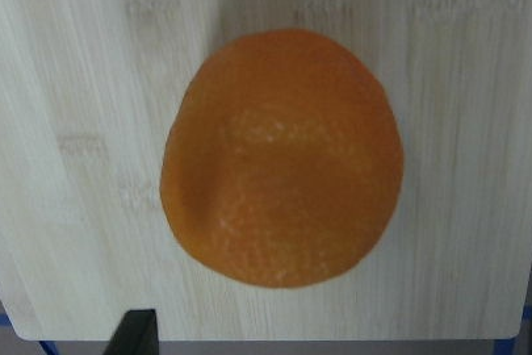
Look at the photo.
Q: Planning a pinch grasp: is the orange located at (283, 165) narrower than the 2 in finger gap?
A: nope
